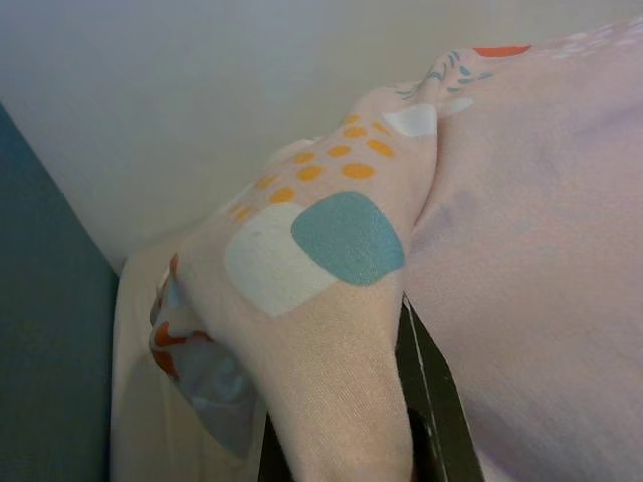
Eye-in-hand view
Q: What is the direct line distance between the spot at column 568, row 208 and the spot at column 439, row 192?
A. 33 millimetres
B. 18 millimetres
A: A. 33 millimetres
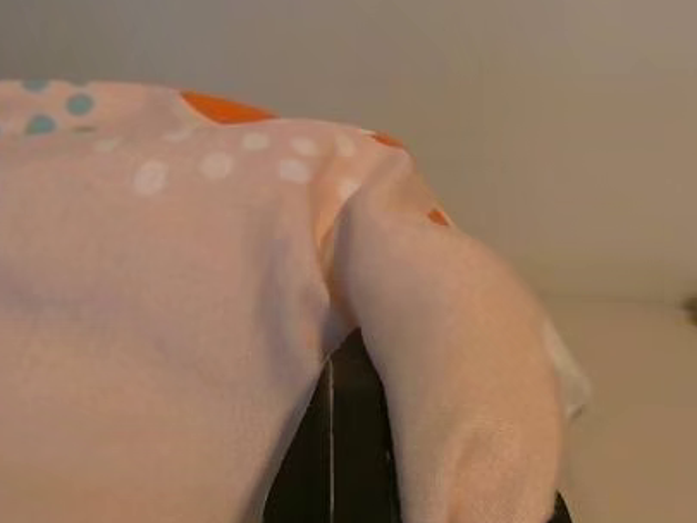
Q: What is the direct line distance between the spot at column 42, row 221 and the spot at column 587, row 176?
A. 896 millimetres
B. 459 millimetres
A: A. 896 millimetres
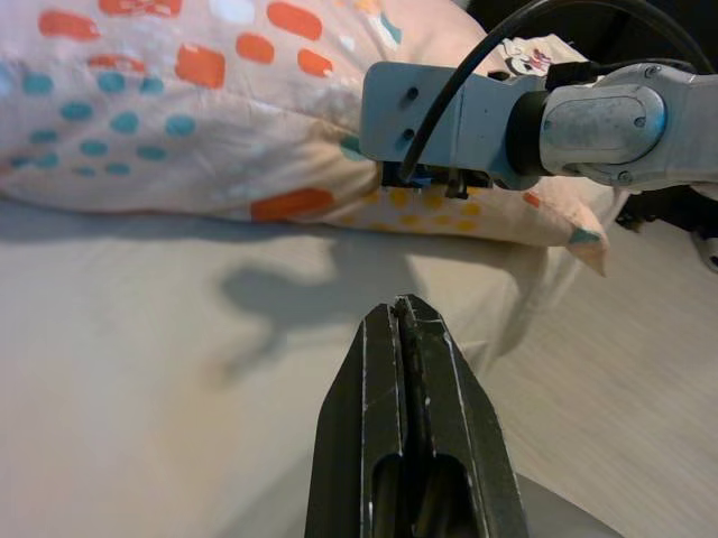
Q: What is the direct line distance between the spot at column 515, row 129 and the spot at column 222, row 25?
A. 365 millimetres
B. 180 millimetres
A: B. 180 millimetres
